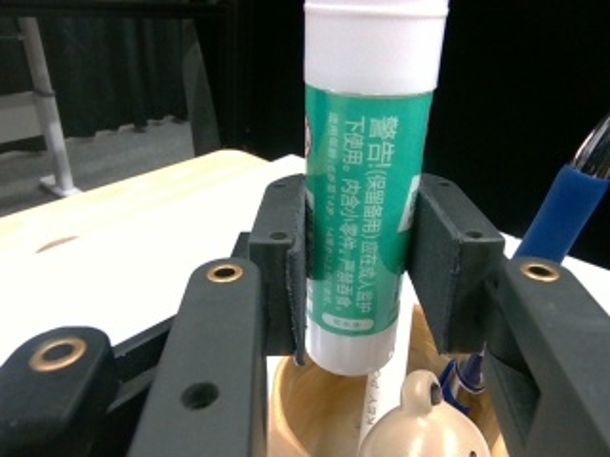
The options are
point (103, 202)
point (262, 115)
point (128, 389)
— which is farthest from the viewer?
point (262, 115)

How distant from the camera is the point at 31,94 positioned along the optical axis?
4.854 feet

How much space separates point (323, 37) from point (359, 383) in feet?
0.436

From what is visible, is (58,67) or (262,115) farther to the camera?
(58,67)

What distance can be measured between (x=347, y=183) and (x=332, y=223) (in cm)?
1.0

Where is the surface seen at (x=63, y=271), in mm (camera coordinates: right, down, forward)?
(-152, 27, 267)

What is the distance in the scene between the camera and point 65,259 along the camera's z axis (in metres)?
0.278

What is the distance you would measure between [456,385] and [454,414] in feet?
0.181

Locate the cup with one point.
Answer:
(298, 404)

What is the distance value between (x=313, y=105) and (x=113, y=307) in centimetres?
20.9

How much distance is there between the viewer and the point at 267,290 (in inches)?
3.17

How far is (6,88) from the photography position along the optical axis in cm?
174.9

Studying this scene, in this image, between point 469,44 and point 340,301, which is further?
point 469,44

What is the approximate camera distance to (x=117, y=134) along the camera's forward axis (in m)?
2.285

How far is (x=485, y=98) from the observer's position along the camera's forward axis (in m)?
0.683

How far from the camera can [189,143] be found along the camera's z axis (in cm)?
226.1

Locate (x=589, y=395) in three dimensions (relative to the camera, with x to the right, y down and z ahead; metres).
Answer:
(0.034, 0.020, 0.048)

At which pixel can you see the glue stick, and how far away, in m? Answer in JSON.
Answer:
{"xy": [365, 191], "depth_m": 0.087}

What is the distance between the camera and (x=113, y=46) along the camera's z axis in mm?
2078
